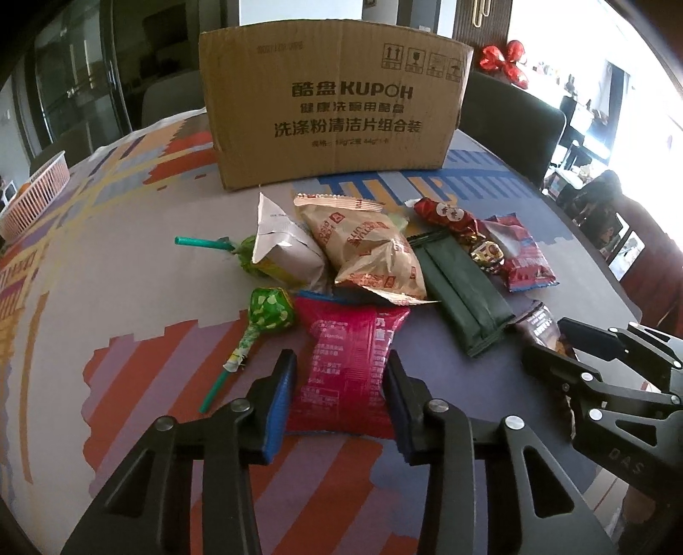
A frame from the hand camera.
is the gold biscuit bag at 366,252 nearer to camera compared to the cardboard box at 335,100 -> yep
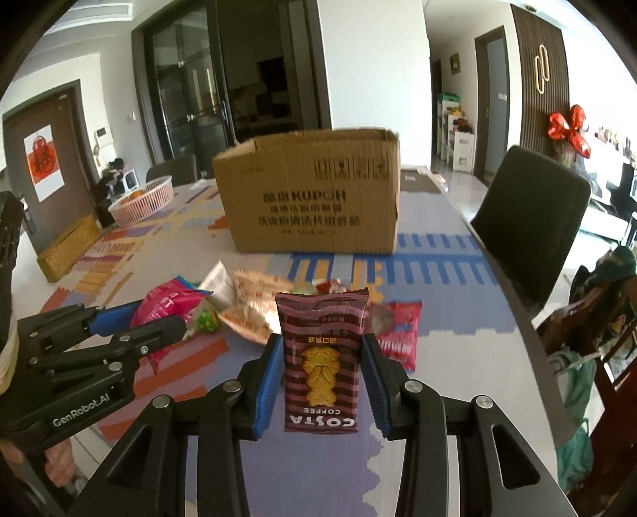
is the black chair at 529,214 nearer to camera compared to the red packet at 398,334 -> nope
